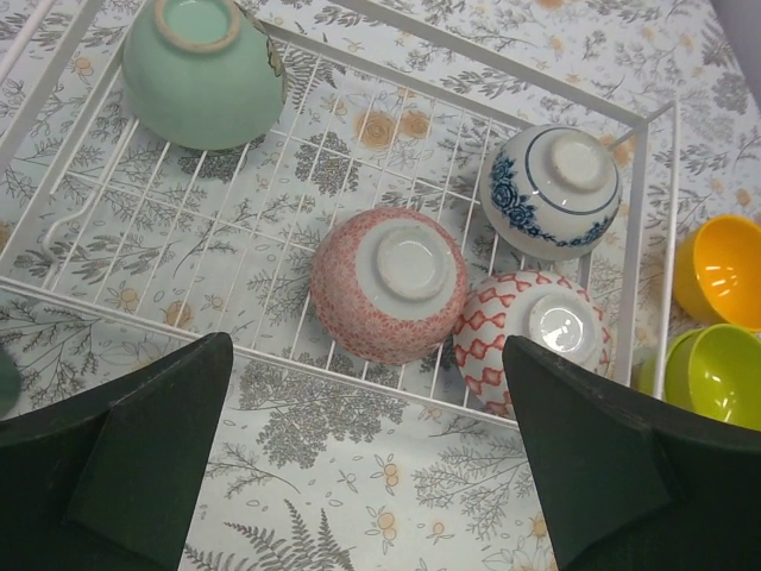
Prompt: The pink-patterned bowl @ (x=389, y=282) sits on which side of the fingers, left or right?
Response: right

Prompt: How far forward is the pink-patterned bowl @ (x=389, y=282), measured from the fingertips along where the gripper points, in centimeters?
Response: approximately 10.6 centimeters

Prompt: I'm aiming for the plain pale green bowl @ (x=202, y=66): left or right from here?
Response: left

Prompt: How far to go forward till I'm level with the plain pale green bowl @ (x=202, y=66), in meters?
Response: approximately 0.220 meters

